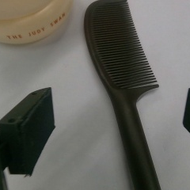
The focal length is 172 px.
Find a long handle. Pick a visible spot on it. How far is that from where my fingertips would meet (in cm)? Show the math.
Where the fingertips would meet: at (117, 104), depth ≈ 11.2 cm
Long handle: at (136, 134), depth ≈ 13.6 cm
Forward = object depth - fingertip depth = 13.6 - 11.2 = 2.4 cm
Right of the fingertips ≈ 1.8 cm
Down from the fingertips ≈ 2.5 cm
Total distance = √(forward² + right² + down²) = √(2.4² + 1.8² + 2.5²) = 3.9 cm
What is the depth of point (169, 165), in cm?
14.1
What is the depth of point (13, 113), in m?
0.07
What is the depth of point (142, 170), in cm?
13.0
